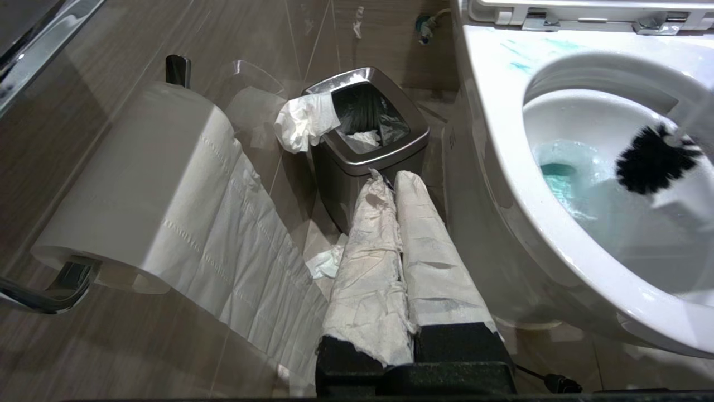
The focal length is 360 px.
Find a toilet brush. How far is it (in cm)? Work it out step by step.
Pixel: (655, 161)
Edge pixels: (658, 125), (691, 168)
Span in the image = √((691 - 658)² + (168 - 125)²) = 54 px
True span ≈ 8.1 cm
Depth = focal length × true span / span in the image = 360 × 8.1 / 54 = 54.0 cm
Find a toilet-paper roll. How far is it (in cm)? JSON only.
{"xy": [167, 214], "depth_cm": 17.8}
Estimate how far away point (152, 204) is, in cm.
17.4
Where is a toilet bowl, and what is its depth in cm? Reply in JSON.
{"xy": [586, 253], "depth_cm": 35.7}
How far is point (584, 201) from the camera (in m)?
0.593
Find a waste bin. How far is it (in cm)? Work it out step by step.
Pixel: (375, 109)
Edge pixels: (315, 168), (416, 107)
Span in the image = √((416 - 315)² + (168 - 107)²) = 118 px
True span ≈ 21.9 cm
Depth = focal length × true span / span in the image = 360 × 21.9 / 118 = 66.8 cm
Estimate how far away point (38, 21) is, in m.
0.175
